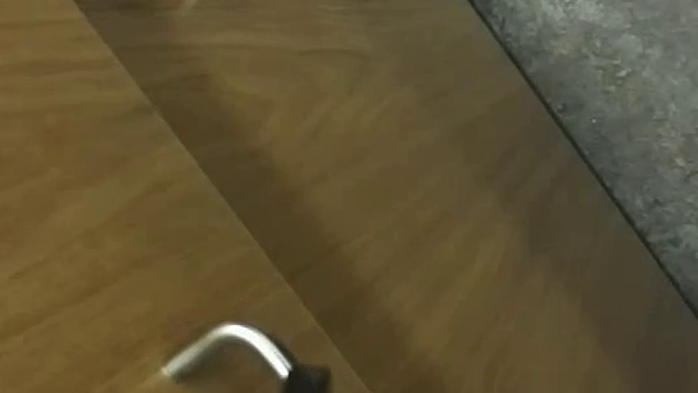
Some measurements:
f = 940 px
depth to the spot at (525, 342): 50.3 cm
the spot at (610, 80) depth from viewpoint: 87.3 cm
depth to the spot at (616, 274): 71.4 cm
proximity winner the spot at (107, 344) vs the spot at (494, 143): the spot at (107, 344)
viewer distance to the spot at (4, 165): 26.2 cm
line length the spot at (525, 342) to the spot at (121, 315): 29.4 cm
